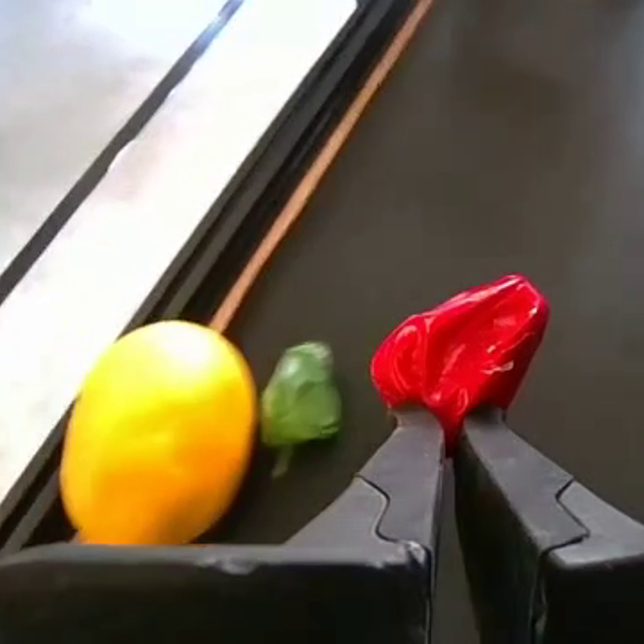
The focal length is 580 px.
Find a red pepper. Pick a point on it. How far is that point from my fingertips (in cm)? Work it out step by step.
Where the fingertips would meet: at (452, 429), depth ≈ 11.0 cm
Red pepper: at (455, 356), depth ≈ 11.1 cm
Ahead = object depth − fingertip depth = 11.1 − 11.0 = 0.1 cm
Right of the fingertips ≈ 0.1 cm
Down from the fingertips ≈ -1.3 cm
Total distance = √(ahead² + right² + down²) = √(0.1² + 0.1² + (-1.3)²) = 1.3 cm
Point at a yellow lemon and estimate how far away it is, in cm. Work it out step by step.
Location: (161, 426)
Edges: (68, 430), (254, 436)
Span in the image = √((254 − 68)² + (436 − 430)²) = 186 px
Physical span ≈ 5.6 cm
Depth = focal length × physical span ÷ span in the image = 580 × 5.6 ÷ 186 = 17.5 cm
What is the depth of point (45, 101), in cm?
182.5
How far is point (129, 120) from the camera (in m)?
1.606
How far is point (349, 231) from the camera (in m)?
0.259
